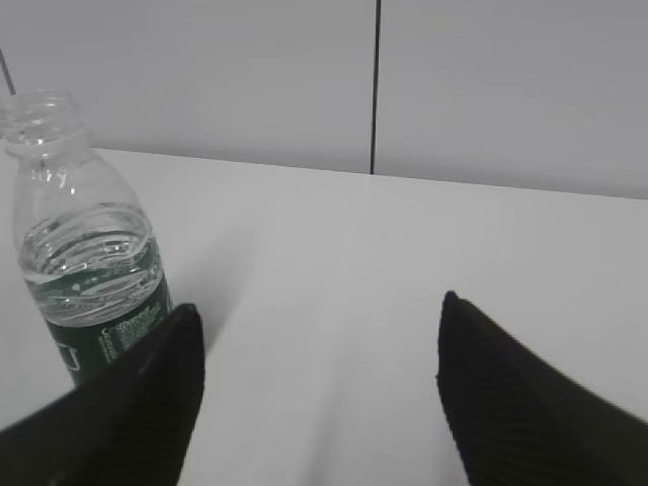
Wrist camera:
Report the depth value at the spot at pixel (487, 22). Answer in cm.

Close to 43.1 centimeters.

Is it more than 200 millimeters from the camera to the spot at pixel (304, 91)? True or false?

true

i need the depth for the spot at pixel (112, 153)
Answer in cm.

Somewhere near 56.3 centimeters.

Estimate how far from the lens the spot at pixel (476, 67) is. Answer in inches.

I'd say 17.8 inches.

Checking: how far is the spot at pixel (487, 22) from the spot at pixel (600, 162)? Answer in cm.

About 17.5 centimeters apart.

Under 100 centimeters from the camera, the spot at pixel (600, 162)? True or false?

true

